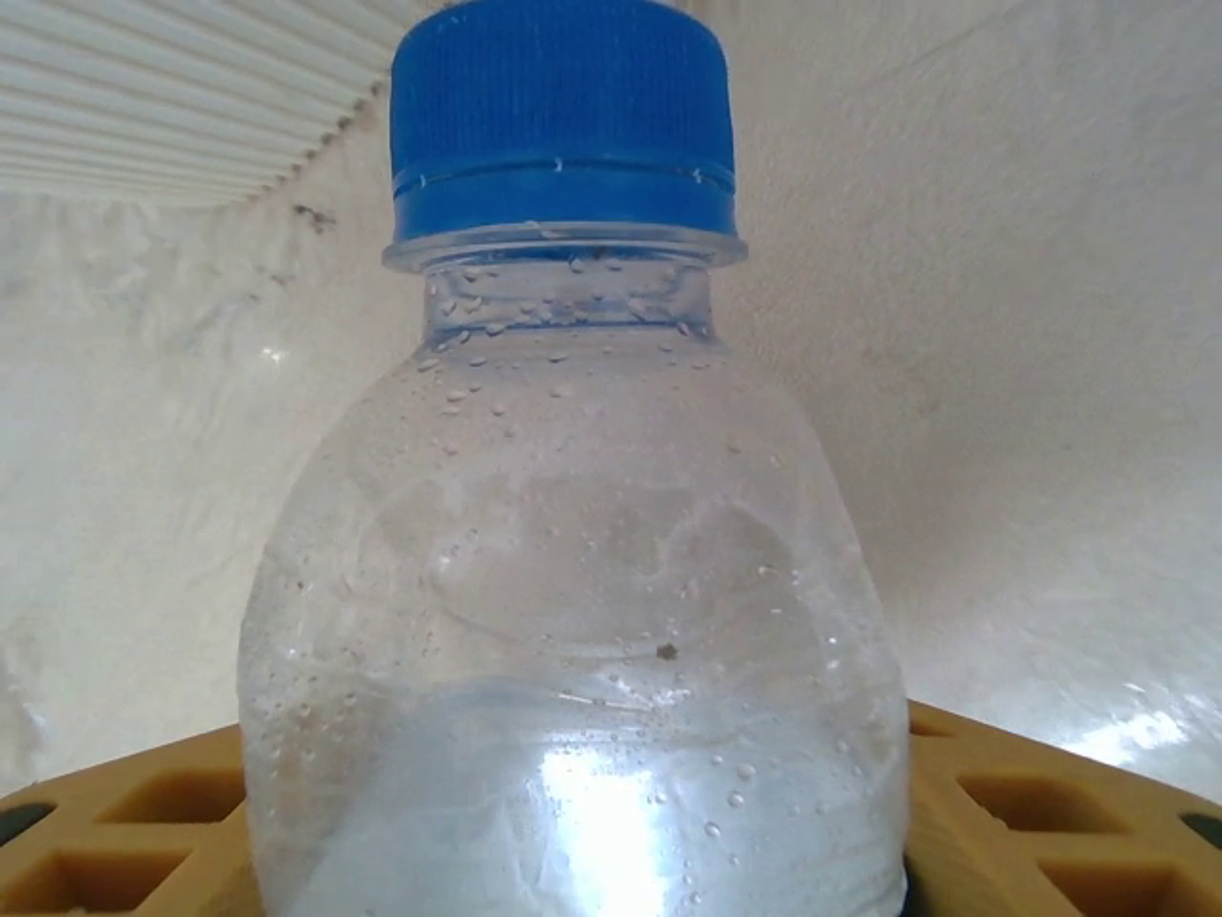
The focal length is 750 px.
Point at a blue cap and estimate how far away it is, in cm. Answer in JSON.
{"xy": [541, 109], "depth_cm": 5.4}
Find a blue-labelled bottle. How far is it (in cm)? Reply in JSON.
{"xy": [569, 669], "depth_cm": 5.2}
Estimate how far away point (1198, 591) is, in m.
0.114
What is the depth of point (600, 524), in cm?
5.4
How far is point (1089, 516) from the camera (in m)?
0.118
